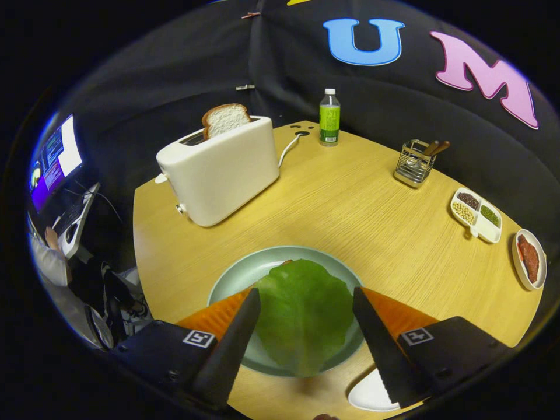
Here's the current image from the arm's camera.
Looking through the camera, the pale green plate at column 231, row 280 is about 23 centimeters away.
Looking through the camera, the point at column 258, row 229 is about 33 centimeters away.
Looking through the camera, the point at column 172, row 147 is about 28 centimeters away.
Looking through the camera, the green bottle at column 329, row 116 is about 47 centimeters away.
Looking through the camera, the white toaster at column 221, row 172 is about 29 centimeters away.
